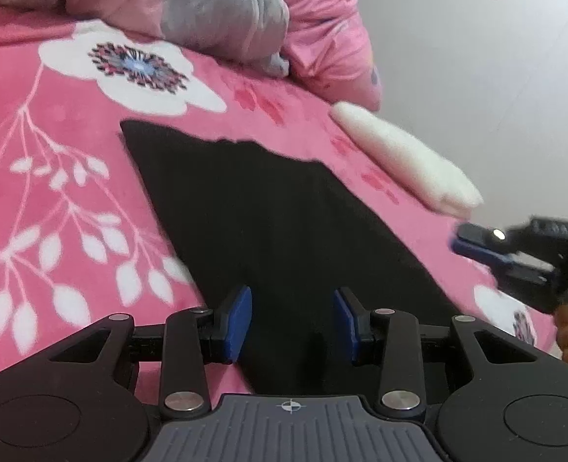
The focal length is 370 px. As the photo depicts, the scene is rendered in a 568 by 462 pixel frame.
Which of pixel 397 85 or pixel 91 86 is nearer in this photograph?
pixel 91 86

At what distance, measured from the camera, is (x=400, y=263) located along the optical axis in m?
0.299

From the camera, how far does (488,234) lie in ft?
0.889

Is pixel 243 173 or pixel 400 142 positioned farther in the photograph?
pixel 400 142

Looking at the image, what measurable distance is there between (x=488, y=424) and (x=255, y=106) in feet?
1.658

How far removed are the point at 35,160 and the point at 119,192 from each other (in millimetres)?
57

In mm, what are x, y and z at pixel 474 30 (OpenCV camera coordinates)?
(849, -879, 1290)

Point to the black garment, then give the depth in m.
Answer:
[272,210], 0.261 m

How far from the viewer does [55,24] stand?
1.117 ft

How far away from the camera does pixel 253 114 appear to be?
0.469 metres

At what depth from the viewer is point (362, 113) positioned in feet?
2.206

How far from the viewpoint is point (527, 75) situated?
1.141 meters

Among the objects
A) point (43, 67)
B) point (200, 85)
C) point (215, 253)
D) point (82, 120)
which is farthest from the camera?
point (200, 85)

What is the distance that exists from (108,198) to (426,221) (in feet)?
1.408

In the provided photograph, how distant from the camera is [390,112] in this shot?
1621 millimetres

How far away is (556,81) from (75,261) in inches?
62.45

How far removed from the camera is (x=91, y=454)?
0.046m

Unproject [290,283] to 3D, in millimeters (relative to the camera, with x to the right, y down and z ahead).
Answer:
(4, 30, 210)
